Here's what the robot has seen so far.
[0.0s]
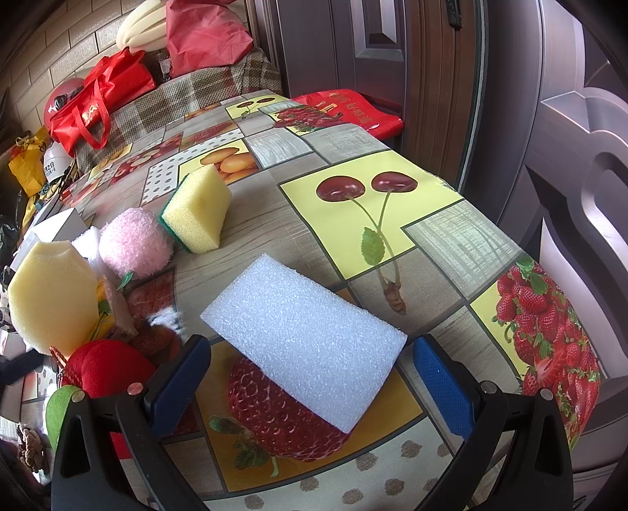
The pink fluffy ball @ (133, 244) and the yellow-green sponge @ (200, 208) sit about 2.2 inches from each other.
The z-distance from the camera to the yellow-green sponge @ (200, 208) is 5.8 inches.
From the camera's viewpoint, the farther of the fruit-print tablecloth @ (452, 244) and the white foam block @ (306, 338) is the fruit-print tablecloth.
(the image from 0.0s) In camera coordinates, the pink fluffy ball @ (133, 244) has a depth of 5.3 inches.
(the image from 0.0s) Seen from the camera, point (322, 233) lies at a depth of 6.4 inches.
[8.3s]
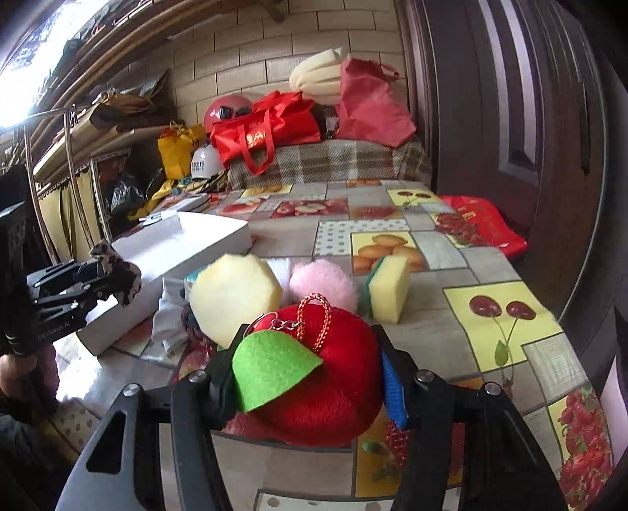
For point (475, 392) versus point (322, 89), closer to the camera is point (475, 392).
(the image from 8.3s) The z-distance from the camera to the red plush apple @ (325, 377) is 3.1 inches.
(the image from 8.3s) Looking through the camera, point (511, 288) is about 8.7 inches away.
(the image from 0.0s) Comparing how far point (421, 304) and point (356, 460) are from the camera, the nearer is point (356, 460).
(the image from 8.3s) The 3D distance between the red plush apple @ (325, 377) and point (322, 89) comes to 37.0 inches.
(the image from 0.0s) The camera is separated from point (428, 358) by 3.5 inches.
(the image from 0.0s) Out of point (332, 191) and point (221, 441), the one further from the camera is point (332, 191).
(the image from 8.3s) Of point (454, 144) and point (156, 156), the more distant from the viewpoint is point (156, 156).
